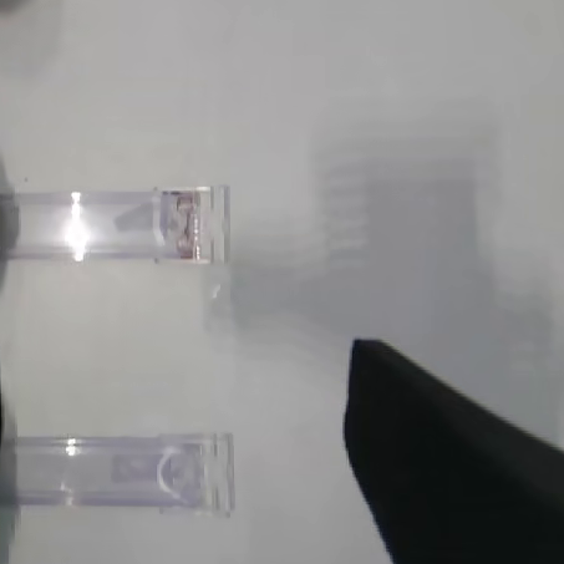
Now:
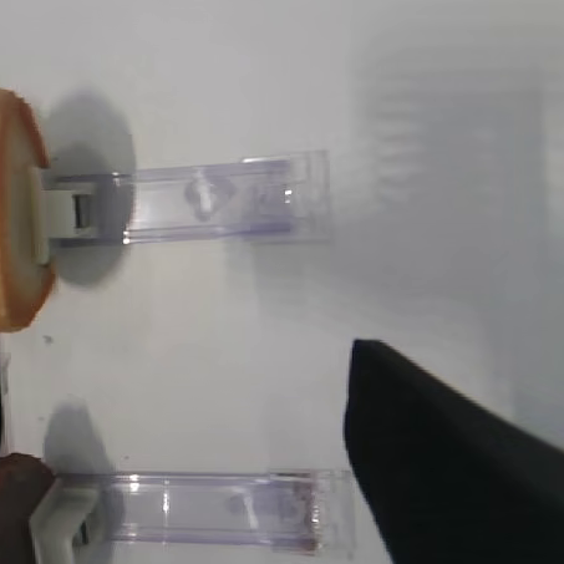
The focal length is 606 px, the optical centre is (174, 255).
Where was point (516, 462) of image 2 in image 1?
on the gripper
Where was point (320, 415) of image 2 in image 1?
[208, 135]
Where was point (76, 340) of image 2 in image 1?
out of view
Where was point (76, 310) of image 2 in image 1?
out of view
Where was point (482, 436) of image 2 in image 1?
on the gripper
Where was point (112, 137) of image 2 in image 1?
out of view
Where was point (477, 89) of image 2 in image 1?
out of view
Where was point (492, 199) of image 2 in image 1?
out of view
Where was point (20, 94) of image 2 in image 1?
out of view
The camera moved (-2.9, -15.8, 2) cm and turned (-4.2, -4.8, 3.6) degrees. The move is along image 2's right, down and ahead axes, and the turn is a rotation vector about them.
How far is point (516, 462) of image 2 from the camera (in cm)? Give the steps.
In image 1: it moves with the camera, so can't triangulate
Estimated depth ≈ 7.5 cm
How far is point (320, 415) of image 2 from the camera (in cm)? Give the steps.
In image 1: (208, 135)
Lens distortion: small
With the camera's turn undone = (208, 135) rotated by (4.2, 4.8, -3.6) degrees = (251, 83)
Parallax in y = 83 - 415 = -332 px
Pixels from centre = 83 - 255 = -172 px
Depth = (focal length · move down - pixels from centre · move ahead) / parallax = (606 · (-15.8) - (-172) · 2) / (-332) = (-9574.8 - (-344)) / (-332) = -9230.8 / (-332) = 27.8 cm
